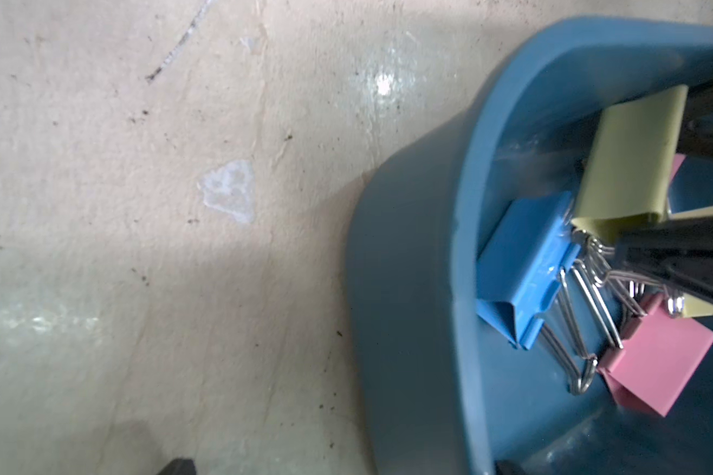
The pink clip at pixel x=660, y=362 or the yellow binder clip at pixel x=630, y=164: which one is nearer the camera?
The yellow binder clip is in front.
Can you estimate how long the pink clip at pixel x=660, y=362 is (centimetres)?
That's around 4.8 cm.
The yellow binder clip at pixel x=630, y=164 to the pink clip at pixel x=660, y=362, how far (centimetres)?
My estimate is 10.5 cm.
